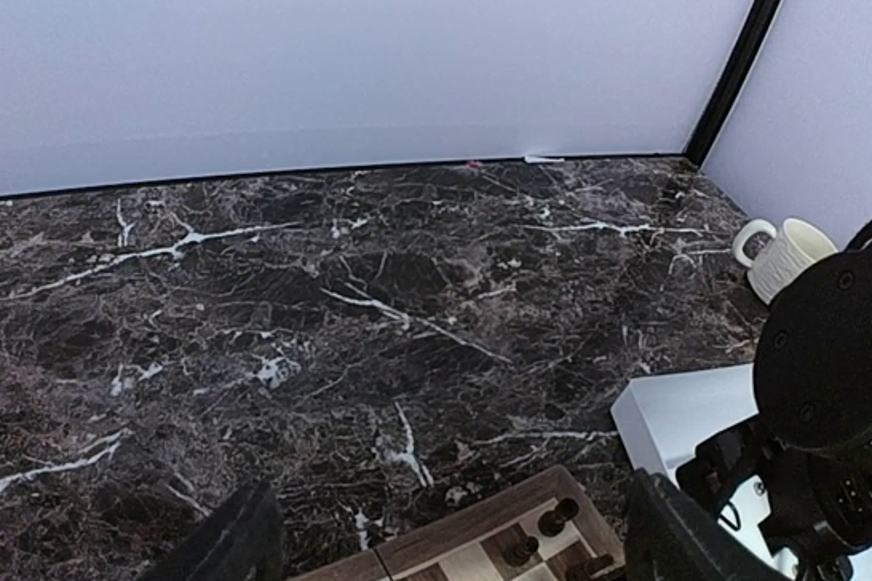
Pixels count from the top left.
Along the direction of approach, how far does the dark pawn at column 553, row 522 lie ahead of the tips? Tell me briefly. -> That'd be 13.4 centimeters.
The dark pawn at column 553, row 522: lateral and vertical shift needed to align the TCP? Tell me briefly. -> Translate 6.5 centimeters to the right and 20.2 centimeters down.
